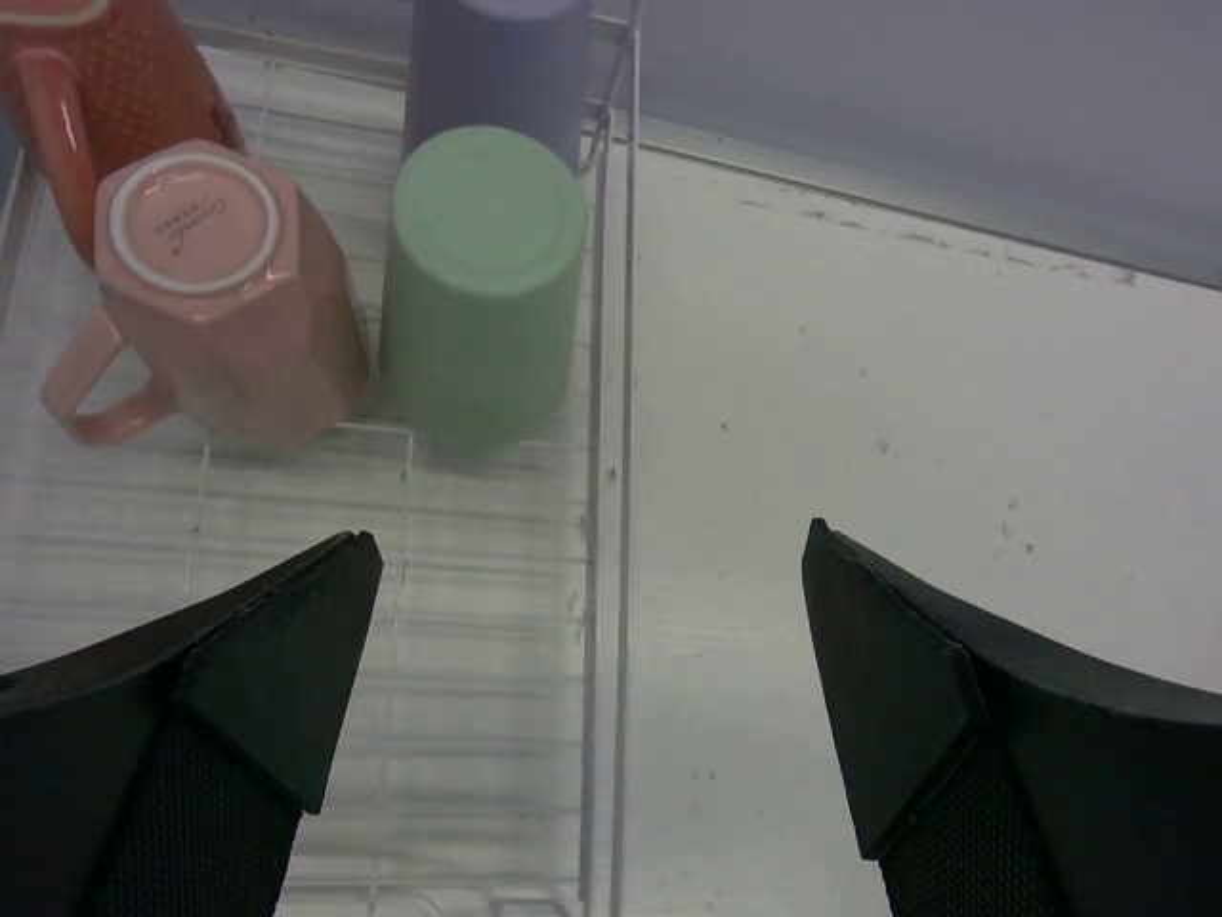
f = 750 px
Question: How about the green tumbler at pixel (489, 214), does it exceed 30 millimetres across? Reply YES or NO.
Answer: YES

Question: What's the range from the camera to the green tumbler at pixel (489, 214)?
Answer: The depth is 22.7 centimetres.

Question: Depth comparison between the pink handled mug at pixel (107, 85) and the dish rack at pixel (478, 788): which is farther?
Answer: That's the dish rack.

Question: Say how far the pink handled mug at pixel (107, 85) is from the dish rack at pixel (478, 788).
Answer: Just about 31.8 centimetres.

